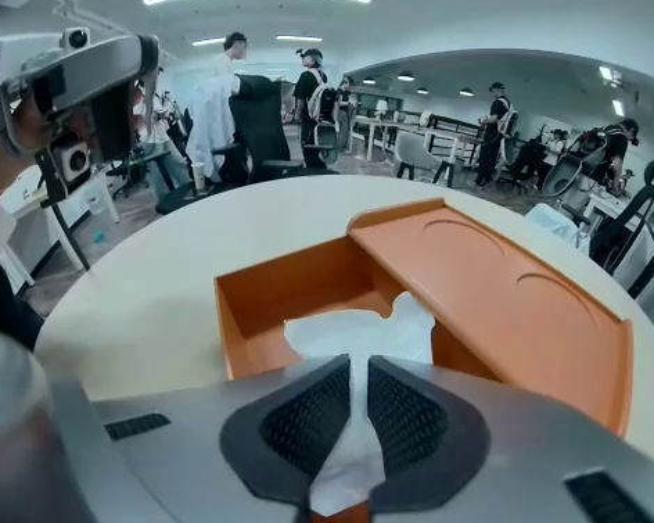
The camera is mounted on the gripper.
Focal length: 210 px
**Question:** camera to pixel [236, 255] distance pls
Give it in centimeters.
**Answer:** Looks like 30.0 cm.

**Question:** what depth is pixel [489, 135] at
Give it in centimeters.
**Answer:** About 230.4 cm.

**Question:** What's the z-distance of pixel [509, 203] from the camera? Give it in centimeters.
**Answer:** Depth: 249.2 cm.

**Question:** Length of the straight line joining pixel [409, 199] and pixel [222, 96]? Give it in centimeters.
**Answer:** Roughly 145.3 cm.

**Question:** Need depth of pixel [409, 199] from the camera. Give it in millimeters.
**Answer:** The camera is 441 mm from pixel [409, 199].

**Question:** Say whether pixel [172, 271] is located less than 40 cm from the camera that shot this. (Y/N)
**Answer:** Y.

